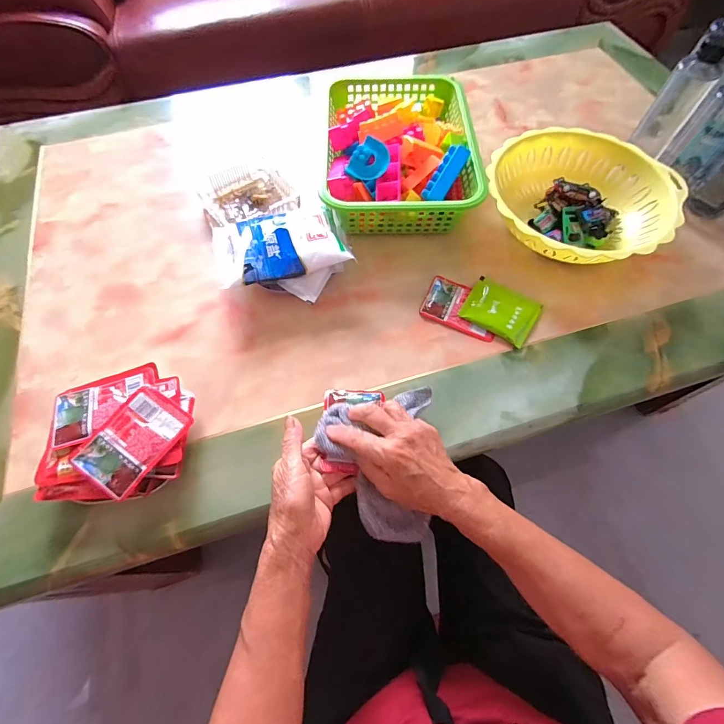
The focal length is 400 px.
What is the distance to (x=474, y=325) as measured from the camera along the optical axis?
506 mm

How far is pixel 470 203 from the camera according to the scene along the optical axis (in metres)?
0.513

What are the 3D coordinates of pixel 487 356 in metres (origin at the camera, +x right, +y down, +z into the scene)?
(0.152, -0.007, 0.487)

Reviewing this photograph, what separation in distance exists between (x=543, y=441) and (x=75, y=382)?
90.1cm

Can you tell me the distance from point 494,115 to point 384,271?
40.8cm

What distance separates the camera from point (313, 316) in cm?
50.8

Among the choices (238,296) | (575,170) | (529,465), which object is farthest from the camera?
(529,465)

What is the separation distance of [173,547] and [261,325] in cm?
26.3

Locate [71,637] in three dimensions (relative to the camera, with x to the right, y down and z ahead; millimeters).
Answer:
(-582, 552, 786)

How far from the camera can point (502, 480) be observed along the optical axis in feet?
1.832

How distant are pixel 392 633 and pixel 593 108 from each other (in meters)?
0.895

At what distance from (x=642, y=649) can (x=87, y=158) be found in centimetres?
92.7

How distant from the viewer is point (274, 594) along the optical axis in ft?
1.030

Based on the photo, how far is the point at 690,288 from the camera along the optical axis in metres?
0.561

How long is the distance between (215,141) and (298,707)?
0.780 metres

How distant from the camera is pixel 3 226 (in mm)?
571

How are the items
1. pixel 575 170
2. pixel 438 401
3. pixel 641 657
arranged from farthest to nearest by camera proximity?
pixel 575 170
pixel 438 401
pixel 641 657

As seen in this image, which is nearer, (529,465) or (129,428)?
(129,428)

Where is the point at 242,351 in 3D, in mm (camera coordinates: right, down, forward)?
(-150, -14, 490)

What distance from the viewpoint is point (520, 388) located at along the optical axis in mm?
472

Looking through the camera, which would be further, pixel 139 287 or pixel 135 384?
pixel 139 287

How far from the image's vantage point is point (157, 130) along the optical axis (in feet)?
2.271

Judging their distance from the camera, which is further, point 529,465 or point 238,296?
point 529,465
